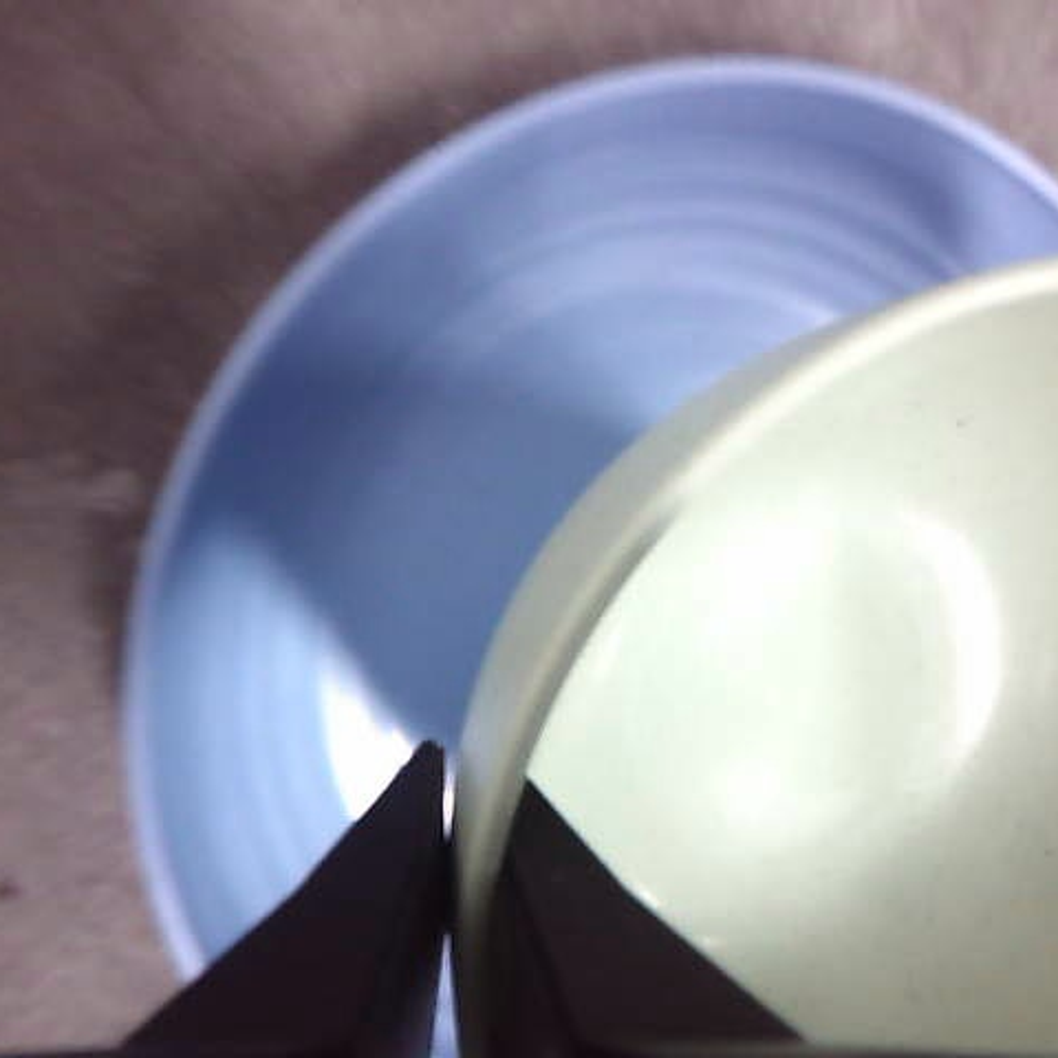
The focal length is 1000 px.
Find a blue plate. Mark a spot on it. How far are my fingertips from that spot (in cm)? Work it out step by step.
Where the fingertips would meet: at (469, 770), depth ≈ 12.3 cm
Blue plate: at (560, 274), depth ≈ 17.5 cm
Ahead = object depth - fingertip depth = 17.5 - 12.3 = 5.2 cm
Right of the fingertips ≈ 1.6 cm
Down from the fingertips ≈ -7.4 cm
Distance = √(ahead² + right² + down²) = √(5.2² + 1.6² + (-7.4)²) = 9.2 cm
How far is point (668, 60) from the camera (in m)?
0.182
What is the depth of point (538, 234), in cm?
17.0
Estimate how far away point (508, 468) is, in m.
0.178
